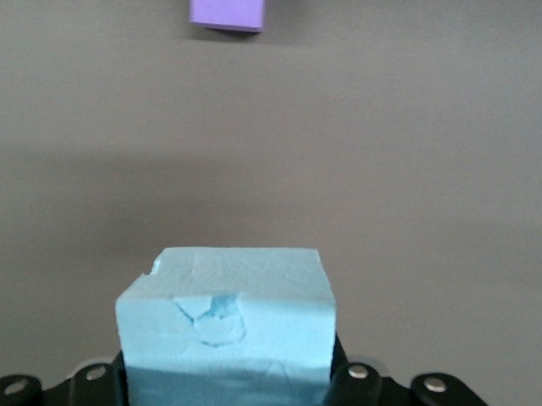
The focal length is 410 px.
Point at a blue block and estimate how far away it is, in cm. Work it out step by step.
Pixel: (228, 328)
Edge pixels: (122, 347), (332, 347)
Span in the image = 332 - 122 = 210 px
Physical span ≈ 5.9 cm
Distance from the camera = focal length * physical span / span in the image = 410 * 5.9 / 210 = 11.5 cm
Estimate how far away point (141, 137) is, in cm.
45.4
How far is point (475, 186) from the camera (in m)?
0.45
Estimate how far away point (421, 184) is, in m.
0.46
